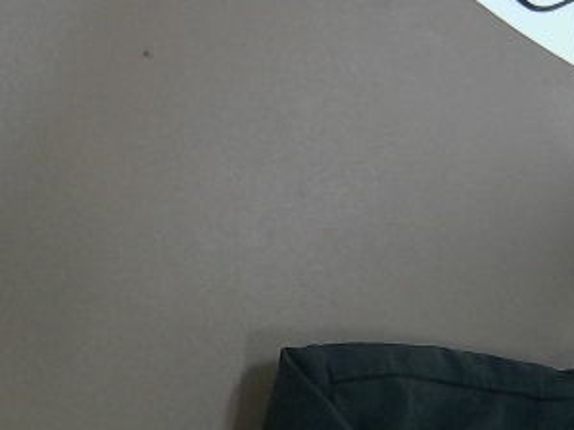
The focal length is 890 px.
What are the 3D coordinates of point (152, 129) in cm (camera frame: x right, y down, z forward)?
(-4.4, -2.8, 28.7)

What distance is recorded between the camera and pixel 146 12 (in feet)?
0.985

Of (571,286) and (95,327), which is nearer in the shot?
(95,327)

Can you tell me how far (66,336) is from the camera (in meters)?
0.250

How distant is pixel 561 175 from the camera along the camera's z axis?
15.32 inches

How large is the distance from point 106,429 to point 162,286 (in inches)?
1.81

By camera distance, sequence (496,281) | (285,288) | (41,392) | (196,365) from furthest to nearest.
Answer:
(496,281) > (285,288) > (196,365) > (41,392)

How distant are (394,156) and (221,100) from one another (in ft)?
0.244

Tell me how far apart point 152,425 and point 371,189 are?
123 mm

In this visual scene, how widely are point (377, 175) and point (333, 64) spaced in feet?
0.150

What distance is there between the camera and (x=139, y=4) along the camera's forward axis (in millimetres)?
300

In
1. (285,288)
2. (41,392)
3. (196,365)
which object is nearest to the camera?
(41,392)

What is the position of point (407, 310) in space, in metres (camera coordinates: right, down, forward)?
(0.043, 0.034, 0.321)

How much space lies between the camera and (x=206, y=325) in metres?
0.275

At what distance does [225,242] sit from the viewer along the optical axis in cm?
28.8

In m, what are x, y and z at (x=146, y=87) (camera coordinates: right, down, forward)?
(-0.046, -0.042, 0.291)

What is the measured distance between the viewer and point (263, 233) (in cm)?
29.7

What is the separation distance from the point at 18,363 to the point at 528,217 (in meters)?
0.219

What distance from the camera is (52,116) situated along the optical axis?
0.269 metres

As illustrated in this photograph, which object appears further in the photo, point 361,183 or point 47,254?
point 361,183

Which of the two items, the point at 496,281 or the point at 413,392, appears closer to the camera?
the point at 413,392

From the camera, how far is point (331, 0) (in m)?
0.349

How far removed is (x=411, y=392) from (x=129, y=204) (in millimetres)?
117
